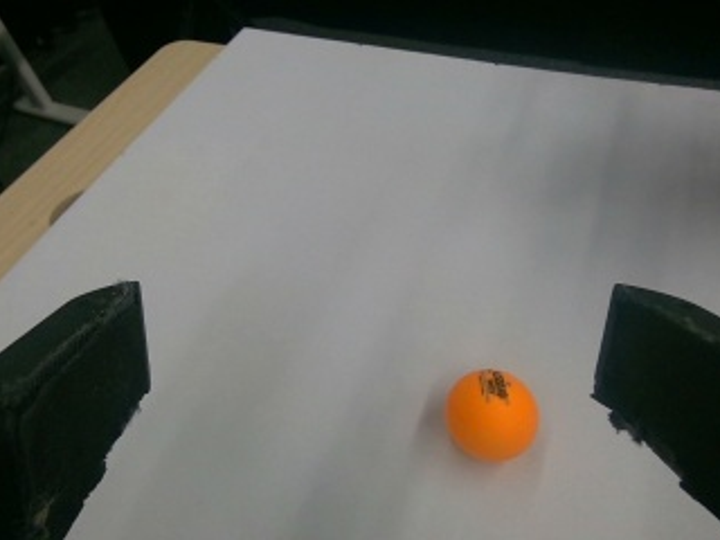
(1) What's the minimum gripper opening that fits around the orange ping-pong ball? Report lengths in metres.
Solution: 0.04 meters.
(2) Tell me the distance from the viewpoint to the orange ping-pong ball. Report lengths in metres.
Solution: 0.20 meters.
